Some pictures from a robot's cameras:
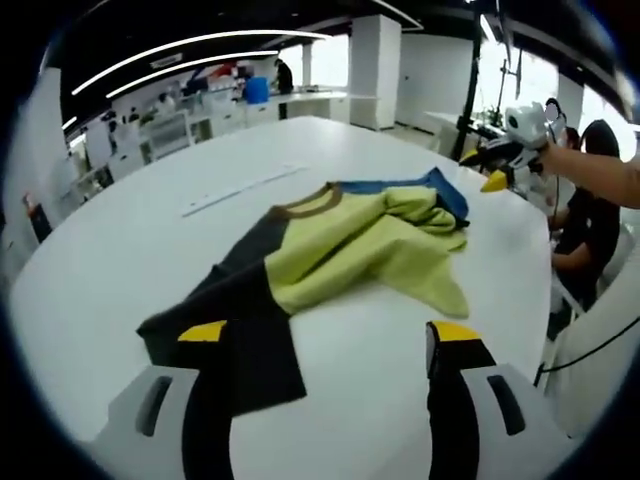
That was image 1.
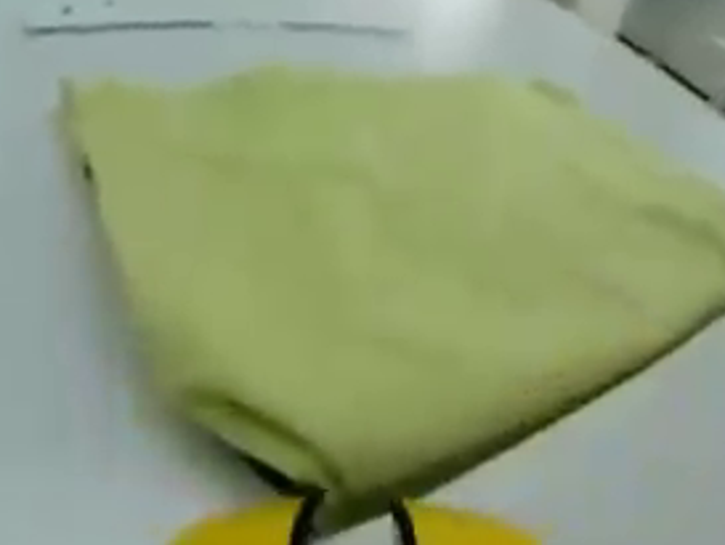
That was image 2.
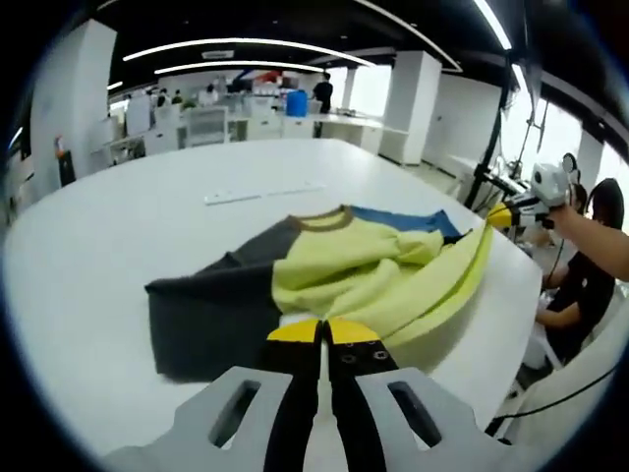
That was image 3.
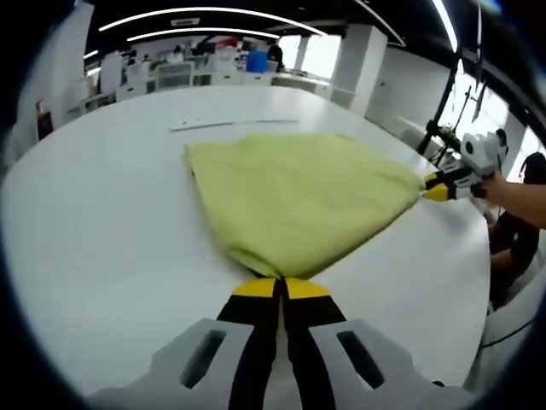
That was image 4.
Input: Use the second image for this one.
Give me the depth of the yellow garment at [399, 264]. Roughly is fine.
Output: Approximately 20 centimeters.
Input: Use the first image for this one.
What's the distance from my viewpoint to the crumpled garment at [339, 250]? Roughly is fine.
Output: The depth is 25 centimeters.
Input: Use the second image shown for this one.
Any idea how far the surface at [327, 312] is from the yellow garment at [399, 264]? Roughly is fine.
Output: Straight line: 4 centimeters.
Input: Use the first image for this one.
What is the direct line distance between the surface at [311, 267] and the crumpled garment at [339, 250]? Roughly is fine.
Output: approx 4 centimeters
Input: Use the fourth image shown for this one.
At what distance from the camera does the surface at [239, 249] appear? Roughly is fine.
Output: 13 centimeters, roughly.
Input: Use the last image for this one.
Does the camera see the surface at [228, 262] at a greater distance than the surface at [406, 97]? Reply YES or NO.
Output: NO
